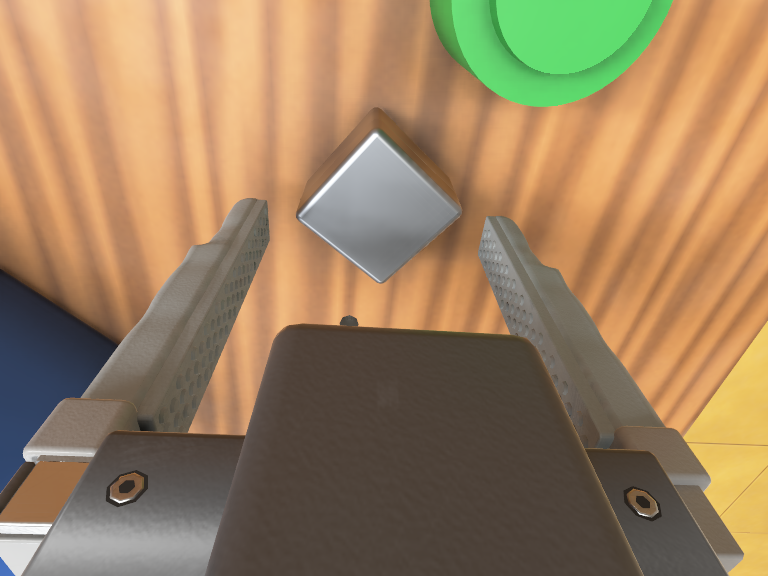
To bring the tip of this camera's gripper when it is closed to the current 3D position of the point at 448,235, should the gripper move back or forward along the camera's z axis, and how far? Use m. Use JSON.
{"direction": "forward", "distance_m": 0.050}

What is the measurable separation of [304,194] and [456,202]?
62mm

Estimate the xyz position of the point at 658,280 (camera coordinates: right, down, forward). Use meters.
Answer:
(0.147, -0.004, 0.234)

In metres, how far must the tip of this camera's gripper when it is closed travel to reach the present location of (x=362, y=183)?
0.017

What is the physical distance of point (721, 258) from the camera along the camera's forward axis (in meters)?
0.228

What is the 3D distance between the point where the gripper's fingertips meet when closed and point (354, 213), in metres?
0.010

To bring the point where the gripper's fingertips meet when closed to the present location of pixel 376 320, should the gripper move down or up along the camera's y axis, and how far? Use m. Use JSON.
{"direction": "down", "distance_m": 0.041}

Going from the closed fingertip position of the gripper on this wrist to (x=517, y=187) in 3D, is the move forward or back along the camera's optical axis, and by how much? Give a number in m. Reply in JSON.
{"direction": "forward", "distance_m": 0.037}

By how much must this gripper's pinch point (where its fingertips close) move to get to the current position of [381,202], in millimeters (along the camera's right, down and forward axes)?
(2, -9, -1)

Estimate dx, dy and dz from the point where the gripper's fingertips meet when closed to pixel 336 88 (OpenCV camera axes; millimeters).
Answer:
(-17, -58, 11)

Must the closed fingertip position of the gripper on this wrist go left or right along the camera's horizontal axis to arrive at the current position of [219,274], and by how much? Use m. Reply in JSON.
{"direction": "left", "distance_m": 0.041}

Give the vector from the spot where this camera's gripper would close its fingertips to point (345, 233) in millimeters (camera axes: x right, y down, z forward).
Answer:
(-12, 1, 6)

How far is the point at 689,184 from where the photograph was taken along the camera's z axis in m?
0.205

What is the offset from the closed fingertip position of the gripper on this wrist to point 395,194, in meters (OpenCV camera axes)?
(0.007, -0.012, -0.003)

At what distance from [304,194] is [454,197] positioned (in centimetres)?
6.1

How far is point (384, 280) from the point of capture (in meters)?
0.186

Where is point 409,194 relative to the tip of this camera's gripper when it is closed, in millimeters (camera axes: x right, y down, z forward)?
(12, -12, -3)

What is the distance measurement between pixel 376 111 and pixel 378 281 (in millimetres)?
68

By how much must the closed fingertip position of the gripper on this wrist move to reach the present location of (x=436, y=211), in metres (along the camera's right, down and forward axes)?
(0.023, -0.006, 0.001)

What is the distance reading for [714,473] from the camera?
1685 millimetres
